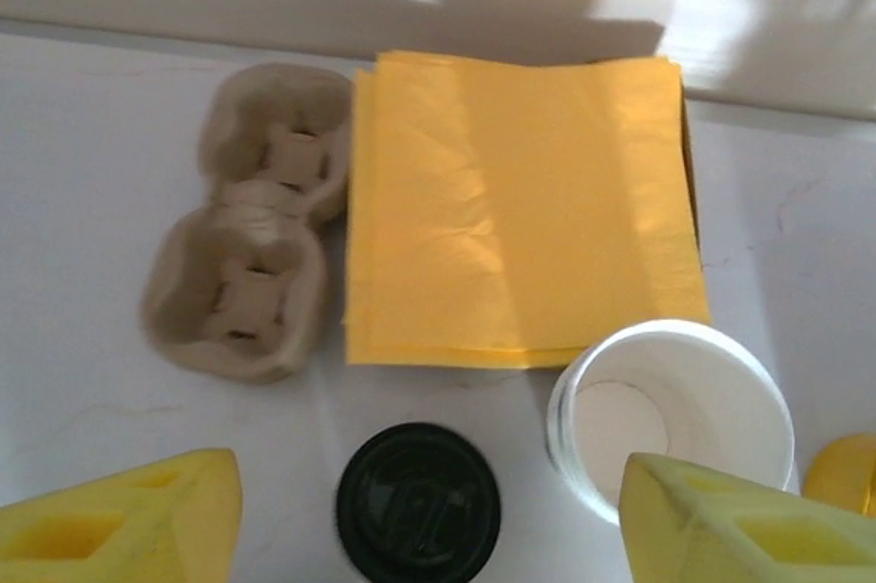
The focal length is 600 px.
The takeout coffee is the target; the vertical direction the white cups needs to travel in the image is down.
With respect to the white cups, the fingertips show up on the left side of the frame.
For the white cups to get to the takeout coffee, it must be dragged across the image to the left.
